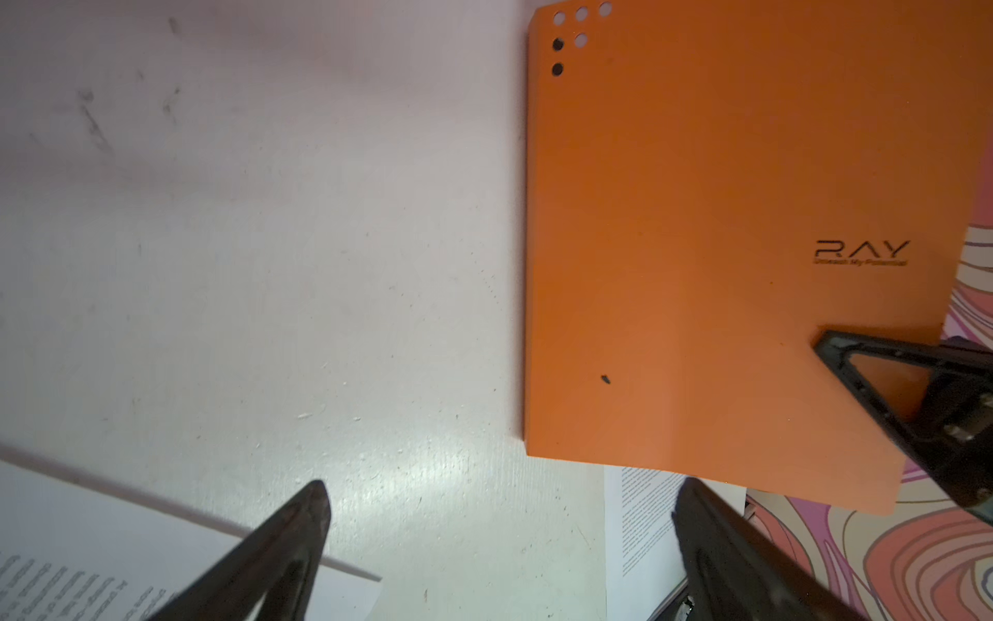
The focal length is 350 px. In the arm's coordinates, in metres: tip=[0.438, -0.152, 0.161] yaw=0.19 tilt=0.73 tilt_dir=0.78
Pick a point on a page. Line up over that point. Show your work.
Page: at (98, 557)
Going straight down, the gripper lands at: (352, 380)
Offset right in the image ≈ -0.107 m
Offset up in the image ≈ -0.057 m
Image right, in the arm's axes = (cos(yaw), sin(yaw)) = (cos(0.19), sin(0.19)) = (0.982, 0.189)
Image up, in the arm's axes = (-sin(yaw), cos(yaw)) = (-0.189, 0.982)
Move = offset right × image right + offset up × image up = -0.107 × (0.982, 0.189) + (-0.057) × (-0.189, 0.982) = (-0.094, -0.076) m
Target = tip + move = (0.438, -0.152) + (-0.094, -0.076) = (0.344, -0.228) m
Length of the move = √((-0.094)² + (-0.076)²) = 0.121 m
Already lined up (within 0.02 m)? 0.121 ≥ 0.02, so no
